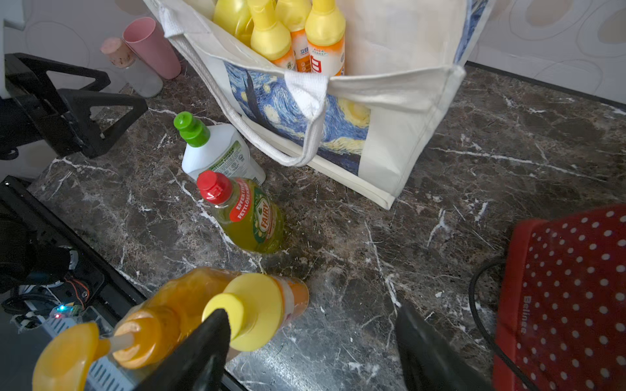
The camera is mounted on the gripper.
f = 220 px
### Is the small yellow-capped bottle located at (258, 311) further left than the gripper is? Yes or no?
Yes.

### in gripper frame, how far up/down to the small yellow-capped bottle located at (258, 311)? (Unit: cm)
Down by 5.6 cm.

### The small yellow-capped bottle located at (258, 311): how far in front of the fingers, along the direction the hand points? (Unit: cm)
4.5 cm.

